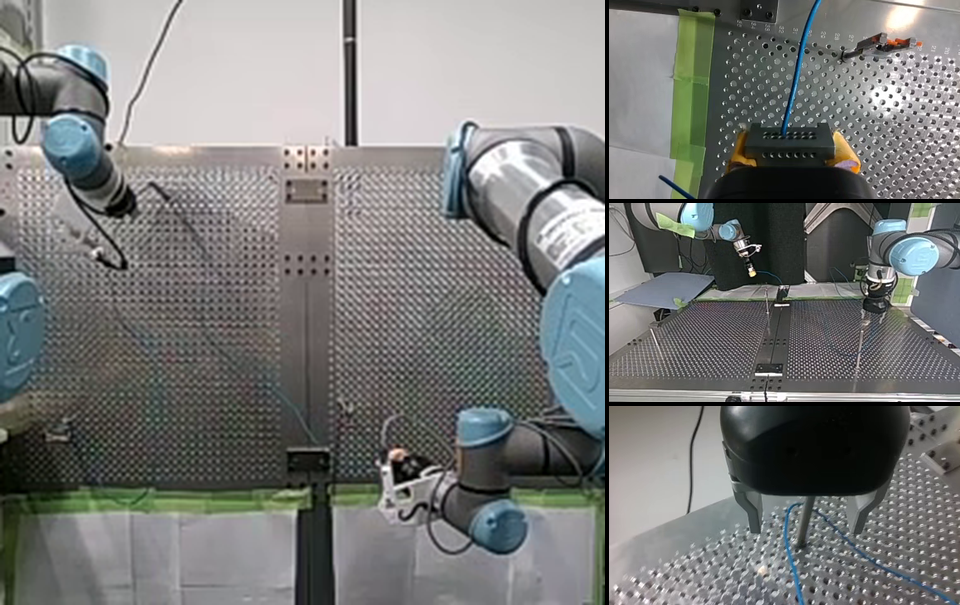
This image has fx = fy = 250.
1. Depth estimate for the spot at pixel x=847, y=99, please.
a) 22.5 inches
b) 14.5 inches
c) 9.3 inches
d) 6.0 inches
b)
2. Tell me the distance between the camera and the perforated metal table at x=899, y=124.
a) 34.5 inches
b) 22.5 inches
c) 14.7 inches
c)
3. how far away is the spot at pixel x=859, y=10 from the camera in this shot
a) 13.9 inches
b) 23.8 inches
a)
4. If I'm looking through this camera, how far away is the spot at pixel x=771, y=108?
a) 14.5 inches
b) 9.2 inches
a)
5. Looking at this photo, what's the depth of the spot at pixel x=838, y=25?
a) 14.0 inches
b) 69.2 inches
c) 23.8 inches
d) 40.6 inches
a)
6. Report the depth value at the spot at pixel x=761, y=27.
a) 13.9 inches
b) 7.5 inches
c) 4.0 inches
a)
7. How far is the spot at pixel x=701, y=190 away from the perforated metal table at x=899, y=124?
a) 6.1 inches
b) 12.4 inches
b)
